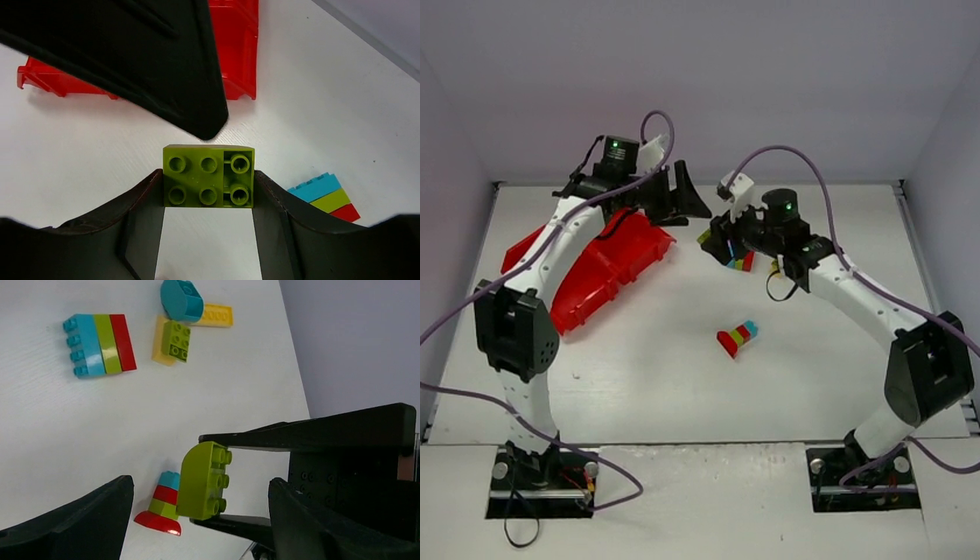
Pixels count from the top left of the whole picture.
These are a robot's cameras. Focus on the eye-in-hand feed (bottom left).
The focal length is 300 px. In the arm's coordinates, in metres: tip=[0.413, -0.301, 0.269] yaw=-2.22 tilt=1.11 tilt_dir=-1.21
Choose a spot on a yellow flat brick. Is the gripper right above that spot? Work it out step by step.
Yellow flat brick: pixel (216, 315)
Where the gripper would land: (41, 460)
Gap right in the image: about 0.243 m
Gap up in the image: about 0.221 m
Image right, in the arm's axes = (cos(yaw), sin(yaw)) = (cos(-2.22), sin(-2.22)) = (-0.605, -0.797)
Image up, in the arm's axes = (-sin(yaw), cos(yaw)) = (0.797, -0.605)
Move = gap right * image right + gap up * image up = 0.243 * (-0.605, -0.797) + 0.221 * (0.797, -0.605) = (0.029, -0.327) m
Target = tip + move = (0.413, -0.301) + (0.029, -0.327) = (0.442, -0.628) m
Length of the move = sqrt(0.029^2 + (-0.327)^2) = 0.328 m
Lined up (within 0.02 m)? 0.328 >= 0.02, so no
